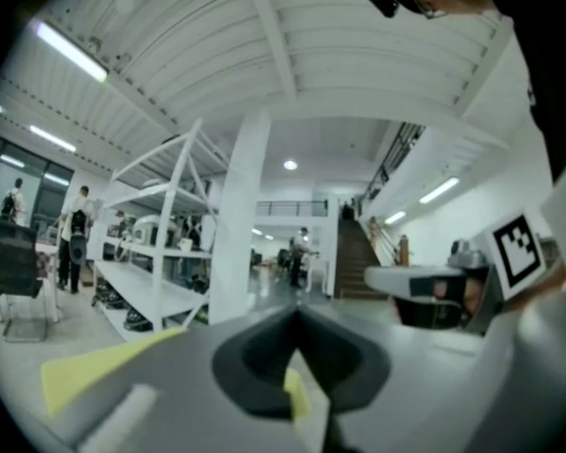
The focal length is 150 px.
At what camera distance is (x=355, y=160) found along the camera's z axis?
640.6cm

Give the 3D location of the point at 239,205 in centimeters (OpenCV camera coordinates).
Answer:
(-35.2, -16.7, 117.5)

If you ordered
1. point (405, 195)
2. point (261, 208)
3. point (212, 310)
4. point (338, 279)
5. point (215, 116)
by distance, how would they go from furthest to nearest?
point (261, 208) > point (405, 195) > point (338, 279) > point (215, 116) > point (212, 310)

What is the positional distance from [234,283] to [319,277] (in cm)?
368.9

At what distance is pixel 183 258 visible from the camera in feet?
10.49

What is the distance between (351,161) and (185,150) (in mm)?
7329

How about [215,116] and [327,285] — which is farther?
[327,285]

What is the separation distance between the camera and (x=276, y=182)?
7999 millimetres

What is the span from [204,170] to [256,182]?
601 mm

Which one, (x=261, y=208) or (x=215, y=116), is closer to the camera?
(x=215, y=116)

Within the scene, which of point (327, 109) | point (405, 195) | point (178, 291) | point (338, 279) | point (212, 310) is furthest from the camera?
point (405, 195)

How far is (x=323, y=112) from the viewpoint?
139.9 cm

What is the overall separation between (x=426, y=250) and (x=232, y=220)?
15.559ft

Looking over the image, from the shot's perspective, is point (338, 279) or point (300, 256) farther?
point (300, 256)

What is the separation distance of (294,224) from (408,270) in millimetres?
6914

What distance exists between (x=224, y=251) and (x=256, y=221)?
20.900 feet

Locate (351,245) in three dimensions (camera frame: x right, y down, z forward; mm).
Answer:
(2097, 568, 4251)

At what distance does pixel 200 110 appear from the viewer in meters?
1.68

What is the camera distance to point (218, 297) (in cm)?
103.5

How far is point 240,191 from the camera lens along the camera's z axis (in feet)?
3.92

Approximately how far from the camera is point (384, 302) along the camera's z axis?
2.23 meters

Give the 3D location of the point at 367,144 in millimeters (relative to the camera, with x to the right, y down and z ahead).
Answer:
(3436, -3459, 5224)

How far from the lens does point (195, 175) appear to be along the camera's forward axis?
0.97 meters
